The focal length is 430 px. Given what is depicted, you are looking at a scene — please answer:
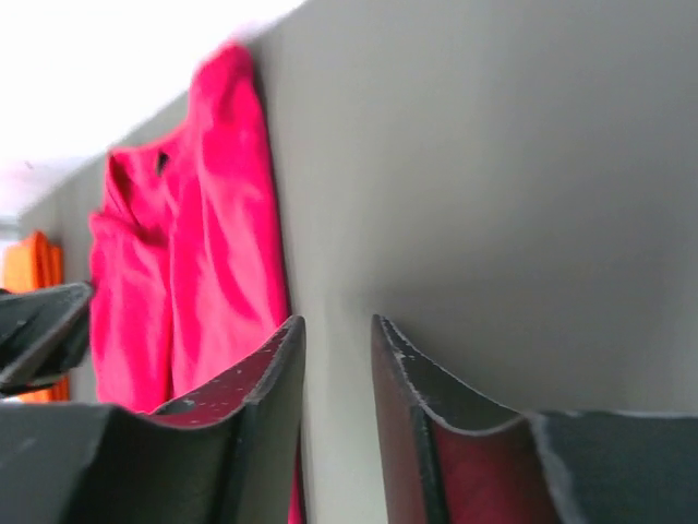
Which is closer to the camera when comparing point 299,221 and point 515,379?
point 515,379

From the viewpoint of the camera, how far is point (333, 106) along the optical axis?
0.536ft

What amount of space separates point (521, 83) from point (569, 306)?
0.061 m

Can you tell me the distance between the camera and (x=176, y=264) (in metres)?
0.225

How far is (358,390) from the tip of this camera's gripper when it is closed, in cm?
2.9

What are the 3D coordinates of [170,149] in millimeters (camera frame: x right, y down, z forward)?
(-104, -68, 247)

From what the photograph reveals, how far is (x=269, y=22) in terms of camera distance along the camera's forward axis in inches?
7.44

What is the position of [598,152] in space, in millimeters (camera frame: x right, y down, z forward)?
(60, -27, 103)

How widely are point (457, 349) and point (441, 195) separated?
0.048 m

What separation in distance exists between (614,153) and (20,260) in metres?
0.552

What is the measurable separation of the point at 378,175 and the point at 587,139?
66 mm

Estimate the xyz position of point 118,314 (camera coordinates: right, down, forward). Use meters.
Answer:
(-0.154, 0.033, 0.283)

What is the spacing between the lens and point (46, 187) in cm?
46.4

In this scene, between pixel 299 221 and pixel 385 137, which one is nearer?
pixel 385 137

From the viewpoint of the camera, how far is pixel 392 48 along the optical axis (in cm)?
14.3

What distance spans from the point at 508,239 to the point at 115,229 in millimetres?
266

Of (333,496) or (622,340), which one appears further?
(333,496)

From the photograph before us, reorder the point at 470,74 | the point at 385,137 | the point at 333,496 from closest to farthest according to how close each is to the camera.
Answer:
1. the point at 470,74
2. the point at 385,137
3. the point at 333,496

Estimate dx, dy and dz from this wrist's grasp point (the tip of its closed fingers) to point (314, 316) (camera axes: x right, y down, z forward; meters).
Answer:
(-0.010, 0.000, 0.025)

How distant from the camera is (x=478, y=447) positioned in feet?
0.135

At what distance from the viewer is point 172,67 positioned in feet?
0.831

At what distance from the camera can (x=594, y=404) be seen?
105 mm

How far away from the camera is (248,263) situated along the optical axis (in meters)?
0.188

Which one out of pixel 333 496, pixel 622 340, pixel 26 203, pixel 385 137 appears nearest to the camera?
pixel 622 340

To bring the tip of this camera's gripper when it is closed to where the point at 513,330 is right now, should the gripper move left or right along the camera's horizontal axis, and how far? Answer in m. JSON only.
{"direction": "right", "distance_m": 0.049}

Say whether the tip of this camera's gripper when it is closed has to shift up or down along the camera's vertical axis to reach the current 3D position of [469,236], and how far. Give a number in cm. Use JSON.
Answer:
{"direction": "up", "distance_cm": 2.9}

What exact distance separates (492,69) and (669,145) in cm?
5.0
